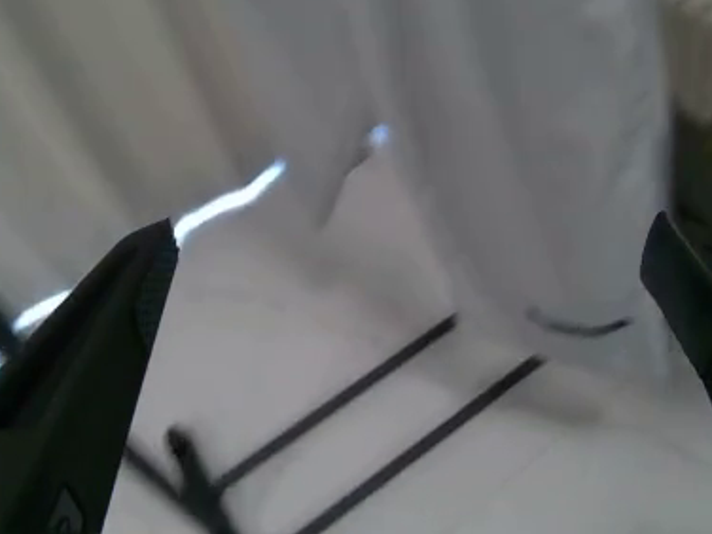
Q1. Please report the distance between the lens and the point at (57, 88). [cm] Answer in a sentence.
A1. As far as I can tell, the point at (57, 88) is 101.8 centimetres from the camera.

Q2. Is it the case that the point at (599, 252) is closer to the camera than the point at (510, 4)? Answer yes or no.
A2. No.

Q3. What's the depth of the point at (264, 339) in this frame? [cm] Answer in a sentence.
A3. From the viewpoint of this photo, the point at (264, 339) is 107.5 centimetres away.

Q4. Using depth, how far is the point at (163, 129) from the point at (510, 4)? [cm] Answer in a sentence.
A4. Taking depth into account, the point at (163, 129) and the point at (510, 4) are 92.7 centimetres apart.

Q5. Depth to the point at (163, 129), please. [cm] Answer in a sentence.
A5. The camera is separated from the point at (163, 129) by 119.4 centimetres.

